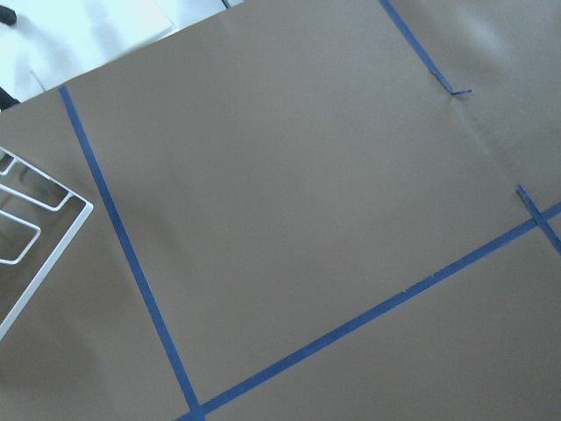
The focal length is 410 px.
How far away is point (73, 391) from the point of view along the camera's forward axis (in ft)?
1.291

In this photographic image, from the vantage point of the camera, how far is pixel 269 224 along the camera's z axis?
0.434 meters

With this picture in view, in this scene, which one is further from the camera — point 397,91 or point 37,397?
point 397,91

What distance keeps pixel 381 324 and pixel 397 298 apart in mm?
31

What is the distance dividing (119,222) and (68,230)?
0.053m

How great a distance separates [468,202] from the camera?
437 mm

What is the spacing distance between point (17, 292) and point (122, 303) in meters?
0.111

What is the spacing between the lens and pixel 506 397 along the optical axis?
38.5 cm

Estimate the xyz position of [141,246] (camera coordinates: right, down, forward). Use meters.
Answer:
(-0.147, 0.035, 0.431)

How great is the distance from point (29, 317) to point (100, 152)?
0.620 feet

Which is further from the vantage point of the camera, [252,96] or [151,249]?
[252,96]

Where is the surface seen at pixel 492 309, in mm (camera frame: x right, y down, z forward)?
(211, 96, 406)

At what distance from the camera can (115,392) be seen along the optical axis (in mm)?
393

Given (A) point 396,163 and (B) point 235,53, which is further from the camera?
(B) point 235,53

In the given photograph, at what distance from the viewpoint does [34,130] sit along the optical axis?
1.542 feet

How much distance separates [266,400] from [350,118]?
1.017 feet

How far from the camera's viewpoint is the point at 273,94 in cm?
47.5

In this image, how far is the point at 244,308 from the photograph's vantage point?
0.411 meters

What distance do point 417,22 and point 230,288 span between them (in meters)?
0.389

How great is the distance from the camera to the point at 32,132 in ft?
1.539

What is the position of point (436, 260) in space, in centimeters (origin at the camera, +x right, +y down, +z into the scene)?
(16.1, 4.9, 42.0)
